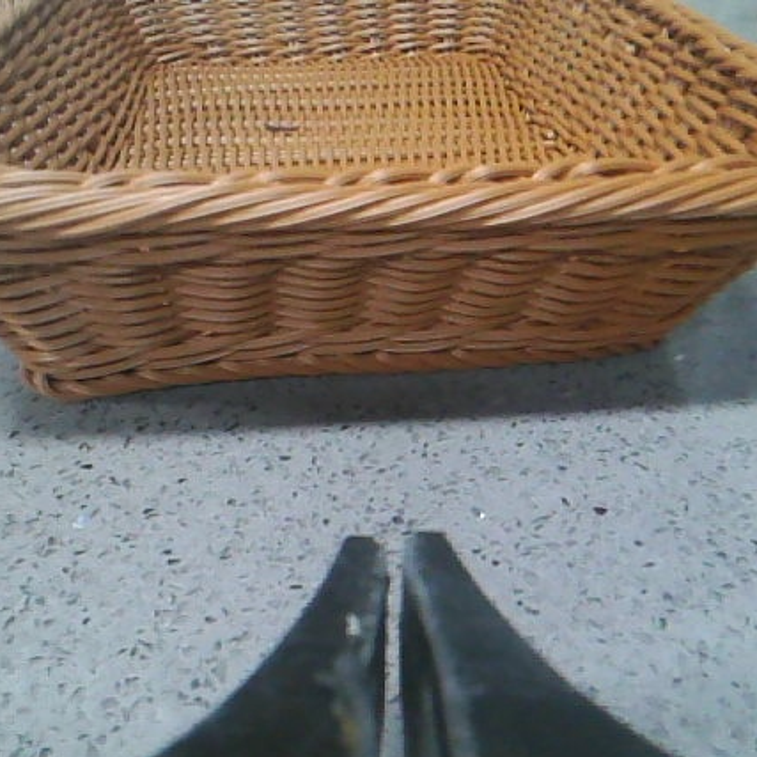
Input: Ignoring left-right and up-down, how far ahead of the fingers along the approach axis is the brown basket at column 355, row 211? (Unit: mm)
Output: About 76 mm
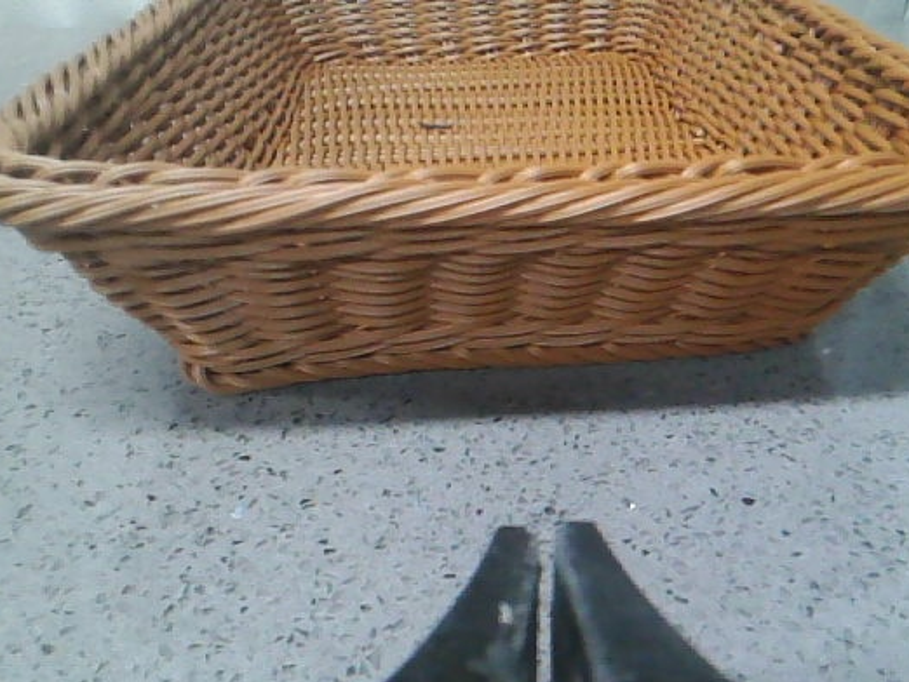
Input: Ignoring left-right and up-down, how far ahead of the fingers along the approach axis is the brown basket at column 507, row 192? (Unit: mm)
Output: About 76 mm
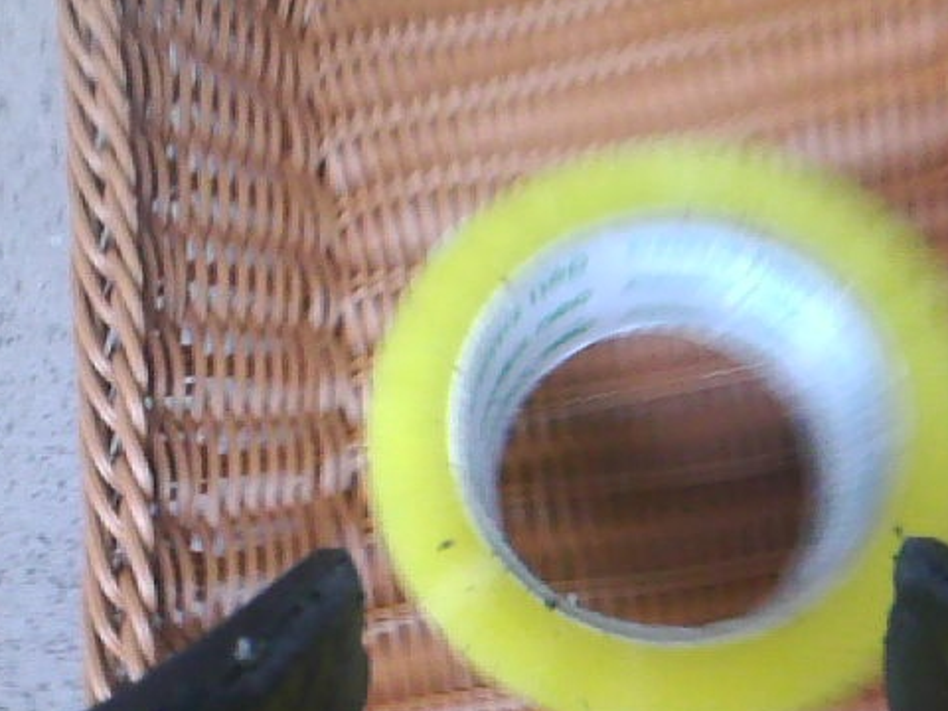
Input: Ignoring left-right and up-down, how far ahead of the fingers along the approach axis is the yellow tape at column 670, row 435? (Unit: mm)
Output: About 131 mm
